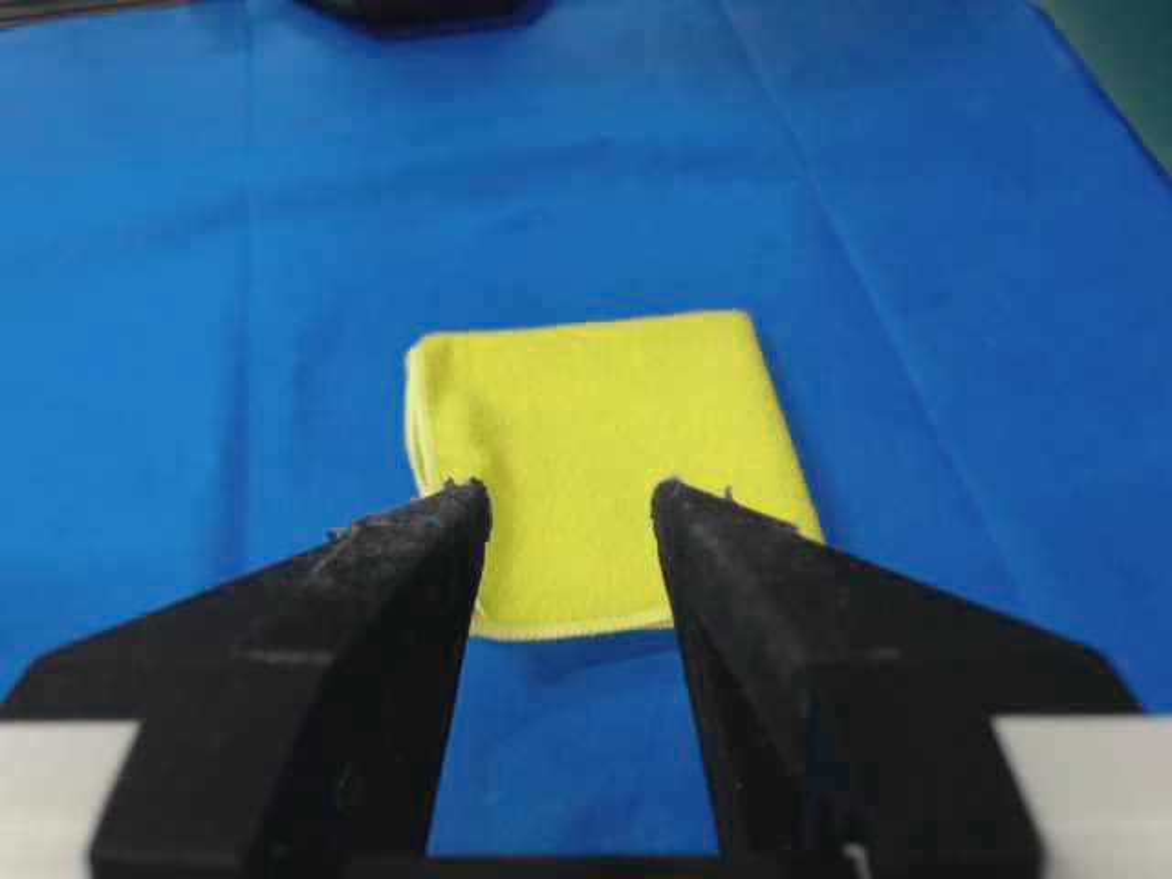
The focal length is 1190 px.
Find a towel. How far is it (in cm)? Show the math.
Pixel: (575, 416)
Endpoints: (422, 492), (798, 458)
Size in pixels = sqrt((798 - 422)**2 + (492 - 458)**2) = 378 px
Physical size ~ 14.5 cm
Distance from the camera = focal length * physical size / size in pixels = 1190 * 14.5 / 378 = 45.6 cm
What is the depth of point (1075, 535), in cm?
44.2
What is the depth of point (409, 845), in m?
0.12
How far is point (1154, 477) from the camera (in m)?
0.46
